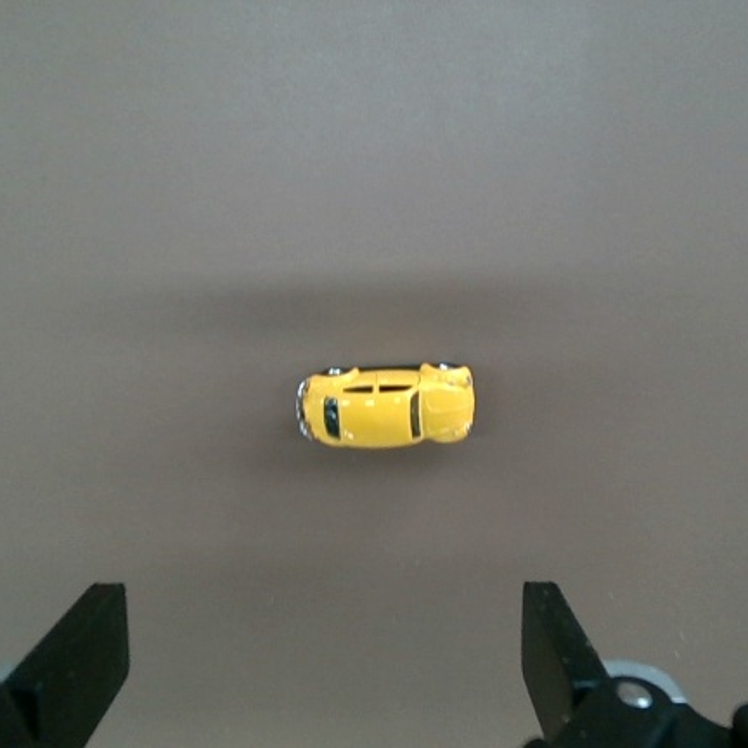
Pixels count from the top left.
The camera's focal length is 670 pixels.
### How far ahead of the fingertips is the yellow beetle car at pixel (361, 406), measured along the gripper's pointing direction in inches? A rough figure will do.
9 inches along the approach axis.

